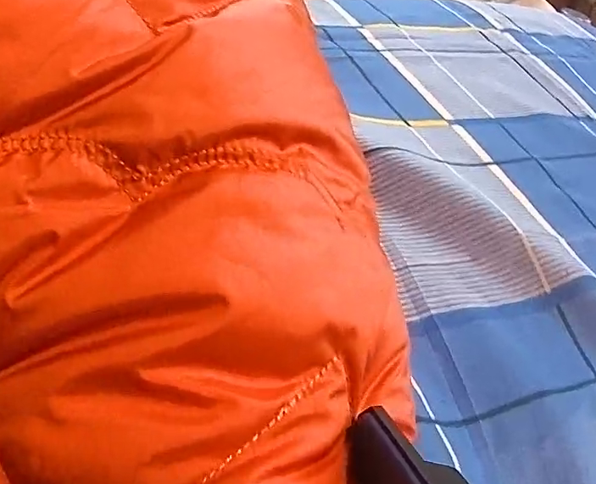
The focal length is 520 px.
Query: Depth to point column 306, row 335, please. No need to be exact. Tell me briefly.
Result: About 4 inches.
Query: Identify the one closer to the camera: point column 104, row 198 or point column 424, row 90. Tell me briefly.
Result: Point column 104, row 198.
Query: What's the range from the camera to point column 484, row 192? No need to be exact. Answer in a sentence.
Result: It's 12 inches away.
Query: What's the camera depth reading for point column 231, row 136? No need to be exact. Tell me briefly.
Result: Close to 4 inches.
